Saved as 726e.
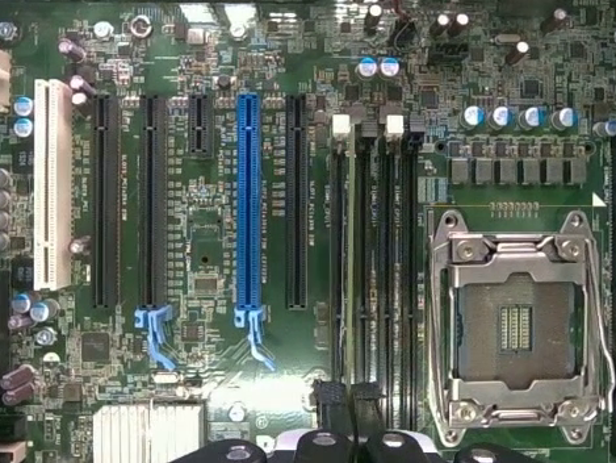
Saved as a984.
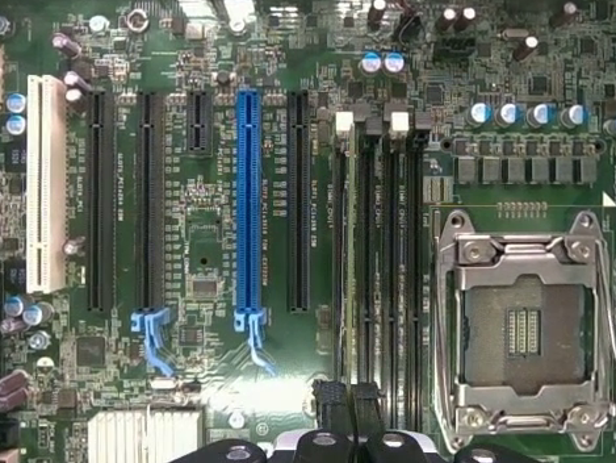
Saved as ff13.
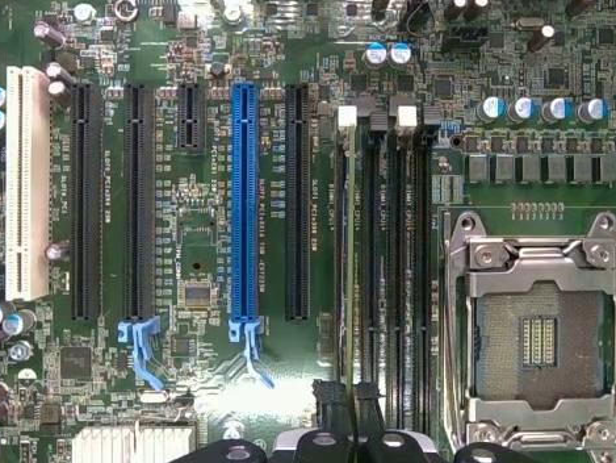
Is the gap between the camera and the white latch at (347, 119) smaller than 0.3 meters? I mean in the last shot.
Yes
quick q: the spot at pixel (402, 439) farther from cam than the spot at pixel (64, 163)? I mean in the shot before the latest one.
No
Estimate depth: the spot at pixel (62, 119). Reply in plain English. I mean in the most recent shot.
0.203 meters.
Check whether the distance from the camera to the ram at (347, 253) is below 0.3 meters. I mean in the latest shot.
Yes
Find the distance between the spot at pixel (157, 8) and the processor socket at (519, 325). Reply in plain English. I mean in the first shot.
Roughly 0.211 meters.
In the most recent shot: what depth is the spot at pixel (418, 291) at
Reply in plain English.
Maybe 0.204 meters.
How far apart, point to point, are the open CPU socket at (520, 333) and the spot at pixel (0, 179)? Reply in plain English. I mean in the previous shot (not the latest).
Best guess: 0.228 meters.
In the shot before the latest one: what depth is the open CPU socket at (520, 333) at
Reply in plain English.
Roughly 0.218 meters.
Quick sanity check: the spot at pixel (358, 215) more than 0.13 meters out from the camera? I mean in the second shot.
Yes
